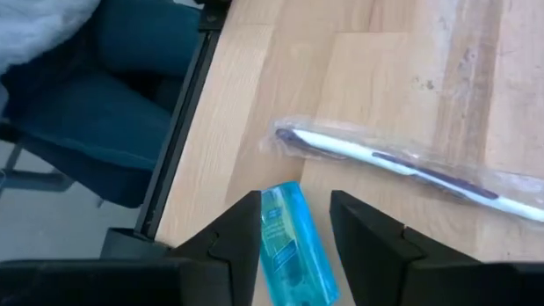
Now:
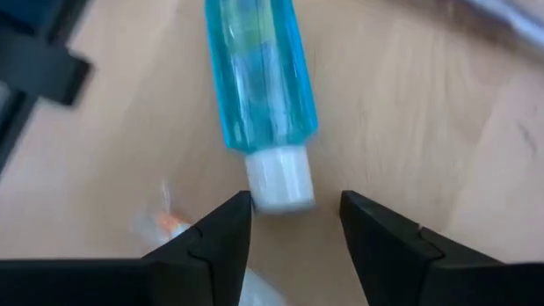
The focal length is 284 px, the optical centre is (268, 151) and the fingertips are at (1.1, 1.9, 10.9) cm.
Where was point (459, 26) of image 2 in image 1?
[430, 195]
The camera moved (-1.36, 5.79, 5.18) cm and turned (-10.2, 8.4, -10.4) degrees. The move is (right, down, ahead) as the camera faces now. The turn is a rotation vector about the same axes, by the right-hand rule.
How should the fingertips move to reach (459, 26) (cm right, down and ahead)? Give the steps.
Match in image 1: (430, 195)
Lens distortion: small
Corrected for the turn = (430, 195) rotated by (10.2, -8.4, 10.4) degrees = (371, 166)
Parallax in y = 166 − 26 = 140 px
Pixels from centre = 166 − 151 = 15 px
Depth = (focal length × move down − pixels from centre × move ahead) ÷ parallax = (284 × 5.79 − 15 × 5.18) ÷ 140 = (1644.36 − 77.7) ÷ 140 = 1566.66 ÷ 140 = 11.2 cm
Right of the camera ≈ 7.7 cm
Down from the camera ≈ -5.0 cm
Offset = (right, down, depth) − fingertips = (7.7, -5.0, 11.2) − (1.1, 1.9, 10.9) = (6.6, -6.9, 0.3) cm
Would closing now pinch that exact spot? no
